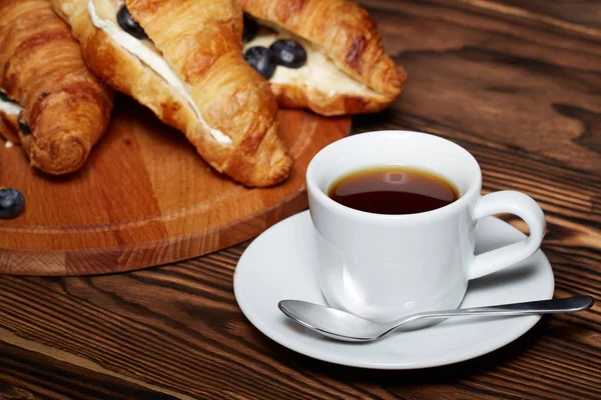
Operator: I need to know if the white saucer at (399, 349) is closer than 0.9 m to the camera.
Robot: yep
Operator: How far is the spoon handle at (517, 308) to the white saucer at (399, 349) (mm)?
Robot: 46 mm
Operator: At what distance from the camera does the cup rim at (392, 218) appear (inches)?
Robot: 18.1 in
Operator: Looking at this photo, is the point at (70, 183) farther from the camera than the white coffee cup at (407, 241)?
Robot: yep
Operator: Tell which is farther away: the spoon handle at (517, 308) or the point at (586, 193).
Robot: the point at (586, 193)
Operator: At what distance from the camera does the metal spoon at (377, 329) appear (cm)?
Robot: 47.6 cm
